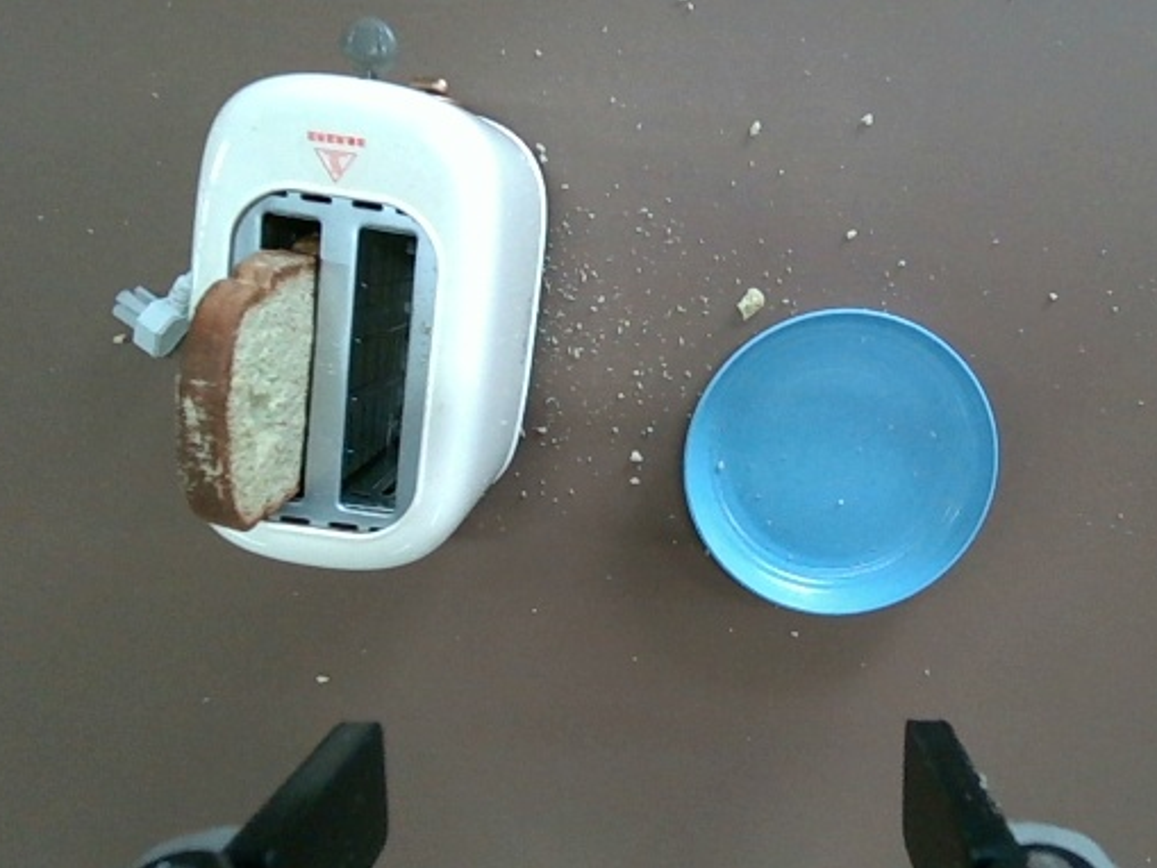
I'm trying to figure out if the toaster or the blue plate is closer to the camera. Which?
The toaster.
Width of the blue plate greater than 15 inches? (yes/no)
No.
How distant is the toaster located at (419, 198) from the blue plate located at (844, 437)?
Roughly 12.0 inches.
